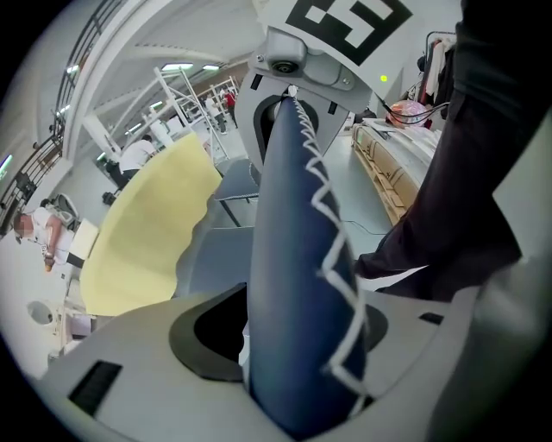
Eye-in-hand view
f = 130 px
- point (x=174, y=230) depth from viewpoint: 23.5 in
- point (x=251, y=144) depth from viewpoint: 5.1 in
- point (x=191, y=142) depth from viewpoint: 29.2 in
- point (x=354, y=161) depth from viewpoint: 48.0 in
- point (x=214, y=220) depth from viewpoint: 48.1 in
